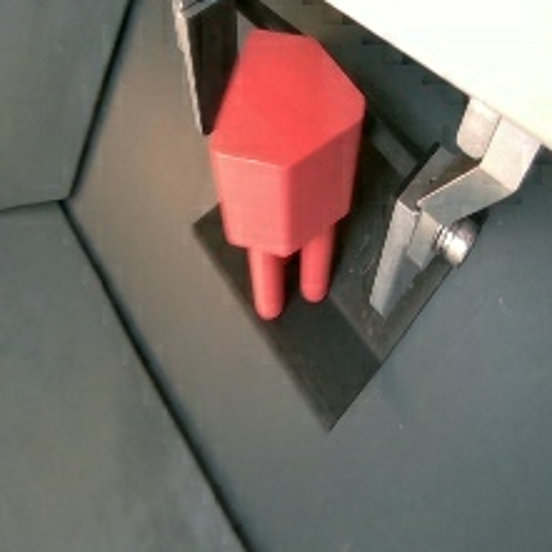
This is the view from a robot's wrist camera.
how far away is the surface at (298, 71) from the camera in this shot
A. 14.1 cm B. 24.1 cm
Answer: A.
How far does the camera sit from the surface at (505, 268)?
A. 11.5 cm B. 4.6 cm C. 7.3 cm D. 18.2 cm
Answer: D.
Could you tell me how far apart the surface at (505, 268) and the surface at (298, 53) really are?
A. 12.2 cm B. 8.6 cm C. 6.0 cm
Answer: A.
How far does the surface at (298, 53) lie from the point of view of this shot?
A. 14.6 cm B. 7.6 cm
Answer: A.
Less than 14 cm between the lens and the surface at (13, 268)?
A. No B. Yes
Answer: A.
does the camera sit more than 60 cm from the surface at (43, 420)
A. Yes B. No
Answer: B.
